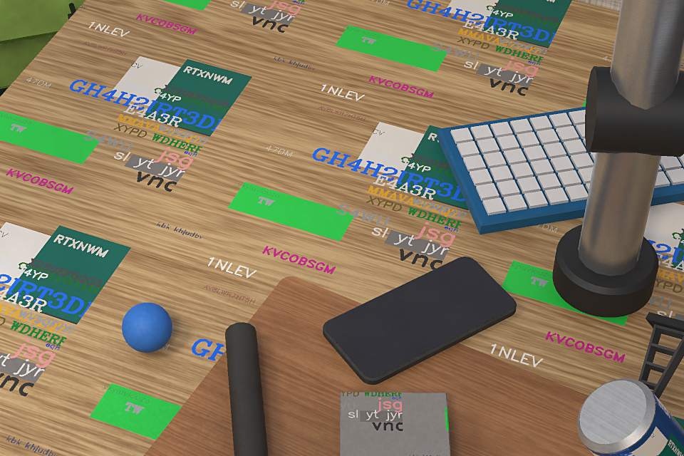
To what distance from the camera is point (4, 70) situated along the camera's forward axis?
2.496m

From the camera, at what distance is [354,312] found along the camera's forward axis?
121.9 cm

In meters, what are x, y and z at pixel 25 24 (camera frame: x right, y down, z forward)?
(-0.478, -0.307, 2.267)

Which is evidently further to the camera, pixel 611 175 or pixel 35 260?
pixel 35 260

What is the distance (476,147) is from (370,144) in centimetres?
9.8

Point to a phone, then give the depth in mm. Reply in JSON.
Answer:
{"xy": [418, 320], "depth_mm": 1215}

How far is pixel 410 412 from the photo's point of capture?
1.122 meters

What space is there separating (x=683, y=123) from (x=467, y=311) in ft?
0.793

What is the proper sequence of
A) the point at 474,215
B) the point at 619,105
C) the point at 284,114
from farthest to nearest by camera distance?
the point at 284,114, the point at 474,215, the point at 619,105

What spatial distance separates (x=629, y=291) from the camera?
1209 mm

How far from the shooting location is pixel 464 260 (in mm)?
1263

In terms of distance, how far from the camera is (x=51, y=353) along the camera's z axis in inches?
47.03

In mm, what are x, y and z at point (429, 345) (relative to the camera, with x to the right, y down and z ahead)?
(69, 93, 1196)

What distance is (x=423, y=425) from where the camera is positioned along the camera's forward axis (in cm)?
111.3

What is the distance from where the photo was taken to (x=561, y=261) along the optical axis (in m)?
1.230

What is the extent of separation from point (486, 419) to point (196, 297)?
262 millimetres

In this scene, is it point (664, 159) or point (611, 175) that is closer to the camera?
point (611, 175)

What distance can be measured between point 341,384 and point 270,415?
0.206 ft
